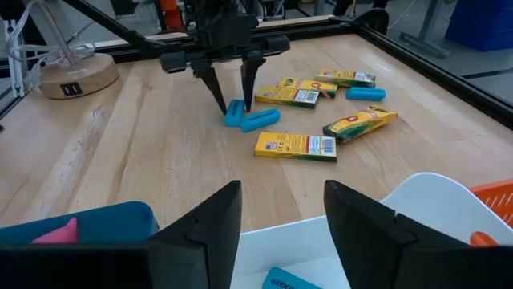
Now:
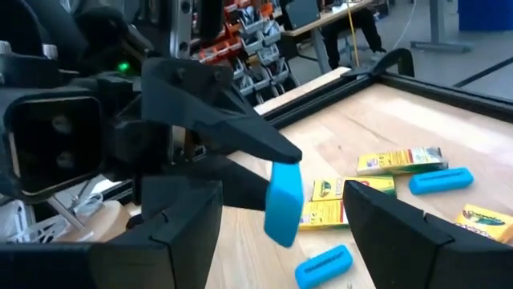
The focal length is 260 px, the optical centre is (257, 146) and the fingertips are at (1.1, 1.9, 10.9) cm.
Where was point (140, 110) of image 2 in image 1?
out of view
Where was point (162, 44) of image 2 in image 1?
out of view
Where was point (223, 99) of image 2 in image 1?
out of view
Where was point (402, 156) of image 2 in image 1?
[349, 73]
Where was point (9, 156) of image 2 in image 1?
out of view
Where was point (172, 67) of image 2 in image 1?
out of view
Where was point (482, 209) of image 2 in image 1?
[380, 106]
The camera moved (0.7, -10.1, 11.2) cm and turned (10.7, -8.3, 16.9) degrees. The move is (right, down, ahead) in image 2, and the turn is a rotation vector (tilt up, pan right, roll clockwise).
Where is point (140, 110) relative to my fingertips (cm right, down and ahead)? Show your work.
In image 1: out of view, so can't triangulate
Estimated depth ≈ 14.4 cm
Right of the camera = (x − centre x) × depth ÷ focal length = (140 − 257) × 14.4 ÷ 260 = -6.5 cm
Down from the camera = (y − centre y) × depth ÷ focal length = (110 − 146) × 14.4 ÷ 260 = -2.0 cm
Offset = (right, down, depth) − fingertips = (-6.5, -2.0, 14.4) − (1.1, 1.9, 10.9) = (-7.6, -3.9, 3.5) cm
Between the fingers? no
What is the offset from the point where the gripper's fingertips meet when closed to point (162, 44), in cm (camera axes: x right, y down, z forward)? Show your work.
In image 1: out of view, so can't triangulate
Estimated depth ≈ 14.1 cm
Right of the camera = (x − centre x) × depth ÷ focal length = (162 − 257) × 14.1 ÷ 260 = -5.2 cm
Down from the camera = (y − centre y) × depth ÷ focal length = (44 − 146) × 14.1 ÷ 260 = -5.5 cm
Offset = (right, down, depth) − fingertips = (-5.2, -5.5, 14.1) − (1.1, 1.9, 10.9) = (-6.3, -7.4, 3.2) cm
Between the fingers? no
